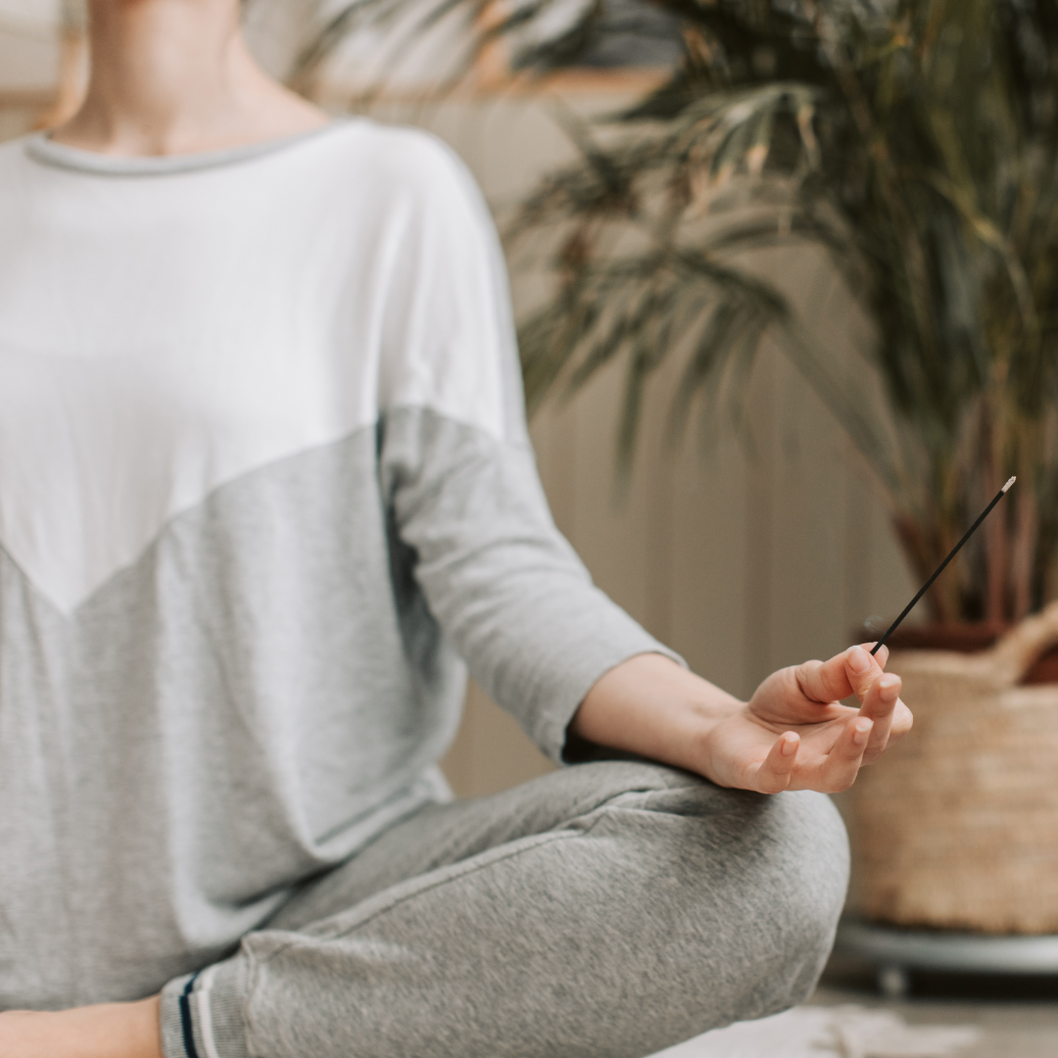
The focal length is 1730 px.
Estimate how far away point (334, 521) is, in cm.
163.6
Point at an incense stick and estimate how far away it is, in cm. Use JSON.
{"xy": [942, 566], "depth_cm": 112.3}
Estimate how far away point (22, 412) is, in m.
1.581
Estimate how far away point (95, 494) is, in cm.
157.9
